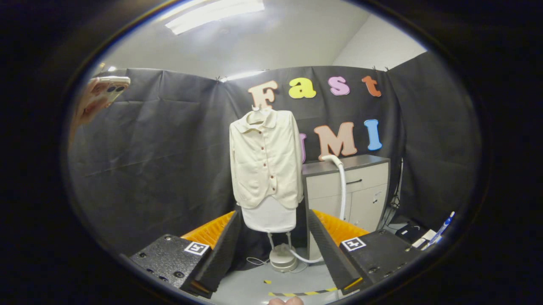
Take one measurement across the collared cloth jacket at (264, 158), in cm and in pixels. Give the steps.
Physical size ≈ 42.2 cm
Edge pixels: (230, 160), (301, 157)
Apparent size = √((301 − 230)² + (160 − 157)²) = 71 px
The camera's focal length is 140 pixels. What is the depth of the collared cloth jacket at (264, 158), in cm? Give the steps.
Distance from the camera = focal length × physical size ÷ apparent size = 140 × 42.2 ÷ 71 = 83.2 cm
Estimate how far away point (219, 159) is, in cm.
93.0
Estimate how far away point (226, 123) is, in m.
1.034
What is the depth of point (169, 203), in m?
0.565
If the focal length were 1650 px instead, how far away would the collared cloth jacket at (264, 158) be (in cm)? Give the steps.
Distance from the camera = focal length × physical size ÷ apparent size = 1650 × 42.2 ÷ 71 = 980.7 cm
